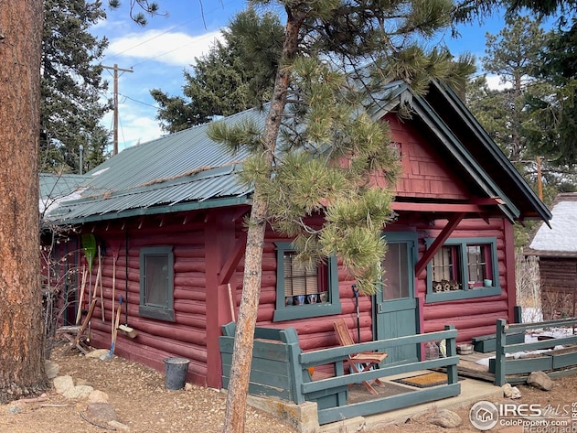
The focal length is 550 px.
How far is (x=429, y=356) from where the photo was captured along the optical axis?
398 inches

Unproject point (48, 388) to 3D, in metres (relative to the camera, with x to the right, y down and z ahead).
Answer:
(-2.94, 2.10, 6.66)

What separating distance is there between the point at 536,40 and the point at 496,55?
2.84m

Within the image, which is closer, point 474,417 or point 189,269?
point 474,417

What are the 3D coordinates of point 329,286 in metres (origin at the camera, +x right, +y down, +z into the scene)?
(0.65, 1.12, 8.67)

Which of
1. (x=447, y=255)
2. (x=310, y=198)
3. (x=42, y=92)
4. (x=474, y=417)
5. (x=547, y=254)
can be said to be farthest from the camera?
(x=42, y=92)

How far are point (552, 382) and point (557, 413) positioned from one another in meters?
1.43

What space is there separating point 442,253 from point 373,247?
718cm

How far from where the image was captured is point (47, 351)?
29.4ft

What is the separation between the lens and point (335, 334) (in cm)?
865

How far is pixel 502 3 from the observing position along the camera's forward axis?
1221cm

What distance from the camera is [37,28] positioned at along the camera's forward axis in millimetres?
7118

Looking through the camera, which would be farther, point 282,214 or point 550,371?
point 550,371

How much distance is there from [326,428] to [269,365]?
100cm

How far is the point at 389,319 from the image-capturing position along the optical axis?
9.42 m

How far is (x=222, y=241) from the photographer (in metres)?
7.65

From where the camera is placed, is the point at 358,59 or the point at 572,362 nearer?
the point at 358,59

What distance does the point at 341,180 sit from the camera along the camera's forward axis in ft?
14.3

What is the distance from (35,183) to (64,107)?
69.8ft

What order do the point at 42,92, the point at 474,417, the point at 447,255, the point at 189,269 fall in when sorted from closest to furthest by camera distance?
the point at 474,417, the point at 189,269, the point at 447,255, the point at 42,92

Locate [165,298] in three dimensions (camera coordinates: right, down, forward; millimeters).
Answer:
(-2046, 1374, 9102)

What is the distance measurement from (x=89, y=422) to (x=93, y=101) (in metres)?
24.6

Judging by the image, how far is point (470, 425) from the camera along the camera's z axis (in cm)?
683
